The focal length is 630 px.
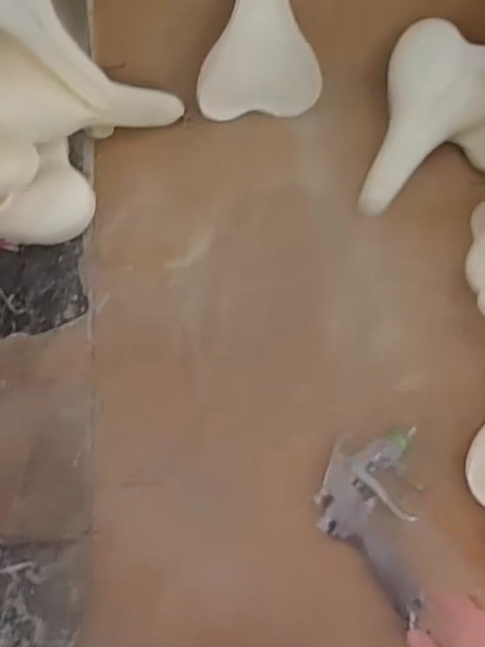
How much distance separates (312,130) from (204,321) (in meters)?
0.296

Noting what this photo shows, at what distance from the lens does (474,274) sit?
749 mm

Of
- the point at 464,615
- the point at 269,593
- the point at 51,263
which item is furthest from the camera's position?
the point at 51,263

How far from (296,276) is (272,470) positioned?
22.5cm

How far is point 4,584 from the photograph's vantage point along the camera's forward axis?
661mm

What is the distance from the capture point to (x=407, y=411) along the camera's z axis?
721 millimetres

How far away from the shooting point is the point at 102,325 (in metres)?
0.737

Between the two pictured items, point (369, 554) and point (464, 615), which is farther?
point (369, 554)

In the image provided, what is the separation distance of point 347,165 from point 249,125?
0.466ft

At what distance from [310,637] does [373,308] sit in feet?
1.130

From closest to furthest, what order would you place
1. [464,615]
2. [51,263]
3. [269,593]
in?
[464,615], [269,593], [51,263]

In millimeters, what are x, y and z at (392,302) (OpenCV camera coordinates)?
(174, -28, 752)

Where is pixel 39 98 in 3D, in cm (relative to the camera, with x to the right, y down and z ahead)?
(-22.9, -25.3, 66.6)

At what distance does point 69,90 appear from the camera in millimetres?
695

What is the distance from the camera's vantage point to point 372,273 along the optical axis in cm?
75.9

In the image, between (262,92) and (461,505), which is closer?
(461,505)

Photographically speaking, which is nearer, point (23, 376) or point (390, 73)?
point (23, 376)

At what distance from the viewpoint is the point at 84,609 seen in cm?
66.4

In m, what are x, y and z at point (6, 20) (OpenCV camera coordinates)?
(-0.253, -0.324, 0.623)

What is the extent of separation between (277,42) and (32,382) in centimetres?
50.4

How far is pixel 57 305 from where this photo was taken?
2.399ft

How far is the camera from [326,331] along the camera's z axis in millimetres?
740

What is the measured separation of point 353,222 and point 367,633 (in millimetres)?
441
